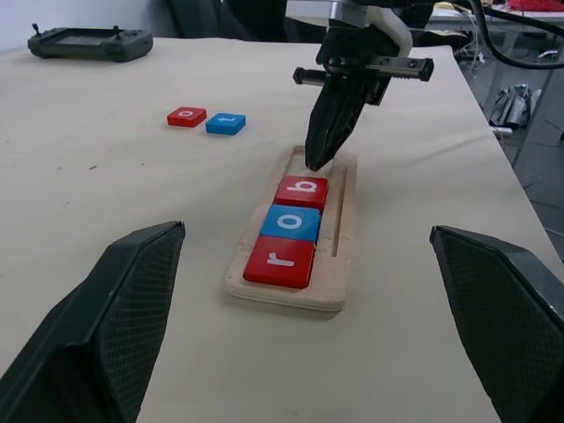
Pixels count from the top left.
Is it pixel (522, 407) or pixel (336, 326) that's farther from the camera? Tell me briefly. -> My answer is pixel (336, 326).
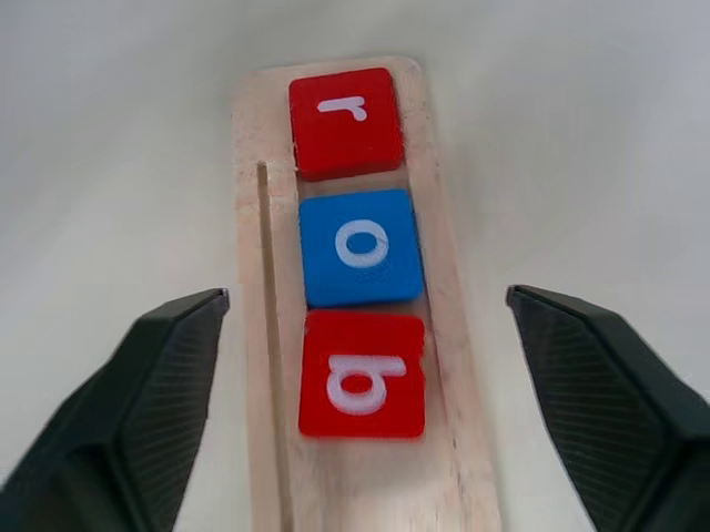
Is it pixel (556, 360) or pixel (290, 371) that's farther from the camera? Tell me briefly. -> My answer is pixel (290, 371).
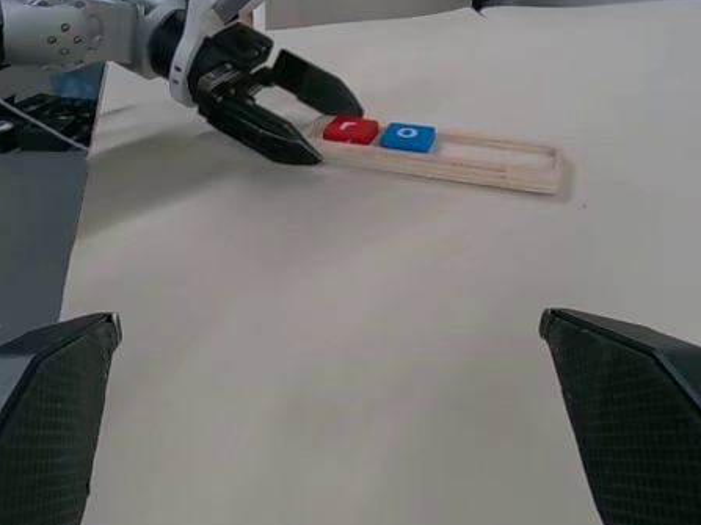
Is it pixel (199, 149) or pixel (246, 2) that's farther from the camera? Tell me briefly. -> My answer is pixel (199, 149).
